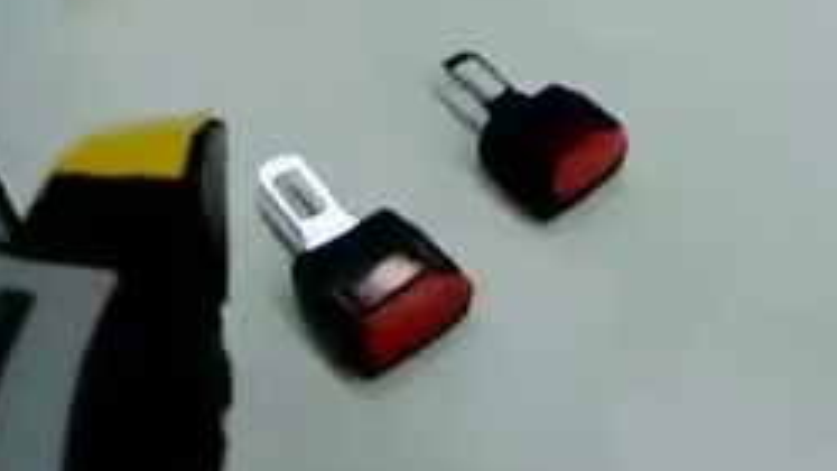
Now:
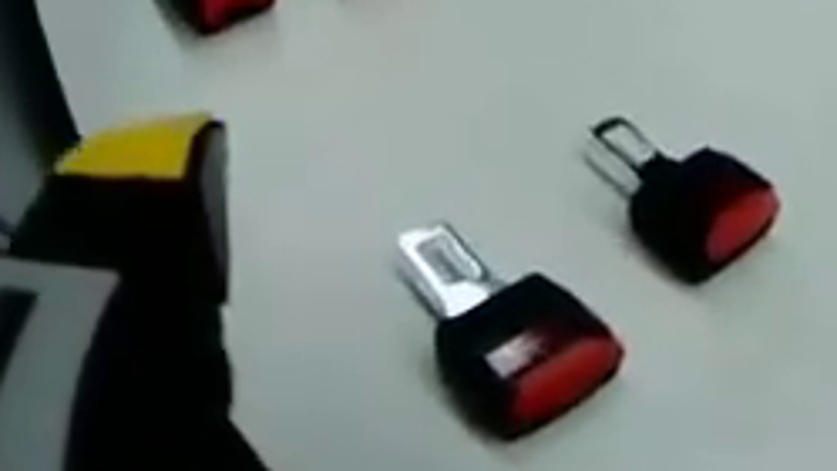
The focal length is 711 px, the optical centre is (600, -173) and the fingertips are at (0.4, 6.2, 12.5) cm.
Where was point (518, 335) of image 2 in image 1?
[371, 271]
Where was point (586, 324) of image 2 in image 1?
[436, 261]
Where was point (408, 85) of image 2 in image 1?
[267, 18]
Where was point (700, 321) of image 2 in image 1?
[549, 259]
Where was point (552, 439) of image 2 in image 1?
[408, 377]
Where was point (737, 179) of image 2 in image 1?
[586, 117]
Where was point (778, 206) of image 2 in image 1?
[626, 146]
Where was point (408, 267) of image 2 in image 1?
[266, 201]
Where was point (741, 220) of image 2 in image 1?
[589, 159]
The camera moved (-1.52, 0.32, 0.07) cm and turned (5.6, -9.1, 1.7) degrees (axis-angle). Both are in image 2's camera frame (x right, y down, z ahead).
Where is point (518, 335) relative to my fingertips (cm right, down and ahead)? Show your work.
Match in image 1: (371, 271)
Lens distortion: too large to triangulate
Depth by eye ≈ 18.5 cm
Right of the camera ≈ -2.6 cm
Down from the camera ≈ 16.3 cm
From the fingertips = (right, down, depth) − fingertips = (-2.6, 16.3, 18.5) − (0.4, 6.2, 12.5) = (-3.0, 10.1, 6.0) cm
Between the fingers? no
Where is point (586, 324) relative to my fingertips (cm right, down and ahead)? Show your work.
Match in image 1: (436, 261)
Lens distortion: too large to triangulate
Depth by eye ≈ 19.3 cm
Right of the camera ≈ -0.5 cm
Down from the camera ≈ 16.4 cm
From the fingertips = (right, down, depth) − fingertips = (-0.5, 16.4, 19.3) − (0.4, 6.2, 12.5) = (-0.9, 10.2, 6.8) cm
Between the fingers? no
